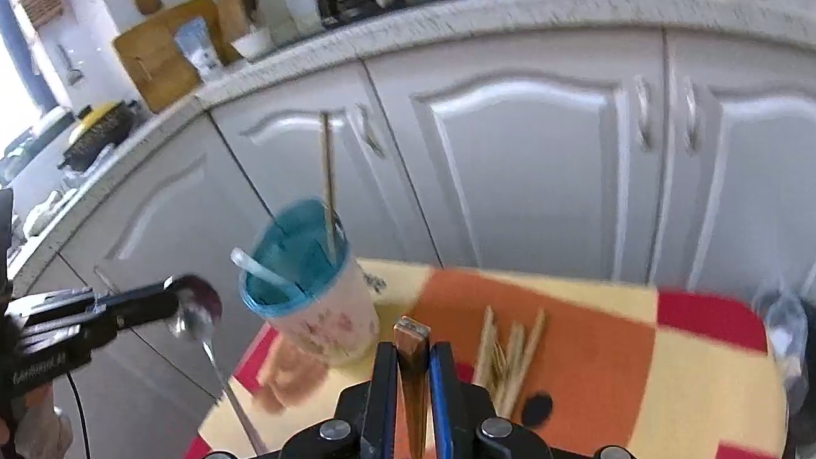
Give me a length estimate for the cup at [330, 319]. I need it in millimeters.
164 millimeters end to end.
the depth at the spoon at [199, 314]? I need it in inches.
It's roughly 8.9 inches from the lens.
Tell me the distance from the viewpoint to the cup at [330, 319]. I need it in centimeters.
The cup at [330, 319] sits about 35.0 centimeters away.
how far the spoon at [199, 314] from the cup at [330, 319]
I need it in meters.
Looks like 0.143 meters.
